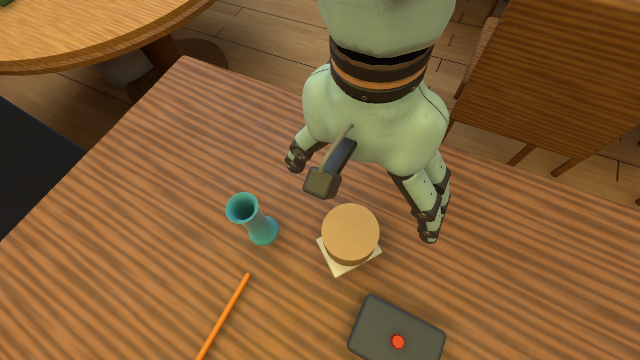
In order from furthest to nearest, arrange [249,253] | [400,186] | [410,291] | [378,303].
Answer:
[249,253] → [410,291] → [378,303] → [400,186]

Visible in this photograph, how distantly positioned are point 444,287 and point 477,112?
0.679 meters

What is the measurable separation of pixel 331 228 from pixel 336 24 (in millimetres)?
376

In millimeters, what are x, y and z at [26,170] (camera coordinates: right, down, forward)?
(-1020, -33, 954)

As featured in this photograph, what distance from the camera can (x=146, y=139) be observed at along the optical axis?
67.3cm

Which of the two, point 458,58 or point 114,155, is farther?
point 458,58

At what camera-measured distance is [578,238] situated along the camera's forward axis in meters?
0.494

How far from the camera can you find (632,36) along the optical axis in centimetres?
57.9

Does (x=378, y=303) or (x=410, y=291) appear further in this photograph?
(x=410, y=291)

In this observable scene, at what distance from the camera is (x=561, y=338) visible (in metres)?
0.431

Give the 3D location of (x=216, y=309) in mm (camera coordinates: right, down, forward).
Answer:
(-184, 231, 489)

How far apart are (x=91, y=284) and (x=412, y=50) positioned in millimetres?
676

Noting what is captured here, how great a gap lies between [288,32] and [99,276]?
199.1 cm

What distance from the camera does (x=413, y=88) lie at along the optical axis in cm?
16.2

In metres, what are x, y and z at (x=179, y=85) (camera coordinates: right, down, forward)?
(-0.382, -0.257, 0.746)

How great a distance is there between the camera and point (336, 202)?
1.841 ft

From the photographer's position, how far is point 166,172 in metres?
0.626

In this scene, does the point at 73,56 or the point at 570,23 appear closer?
the point at 570,23

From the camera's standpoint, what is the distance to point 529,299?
458 mm

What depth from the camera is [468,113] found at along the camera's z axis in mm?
938

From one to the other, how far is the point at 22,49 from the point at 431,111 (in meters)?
1.441

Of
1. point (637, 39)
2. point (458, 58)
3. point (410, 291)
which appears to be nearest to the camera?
point (410, 291)

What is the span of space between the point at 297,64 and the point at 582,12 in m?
1.547
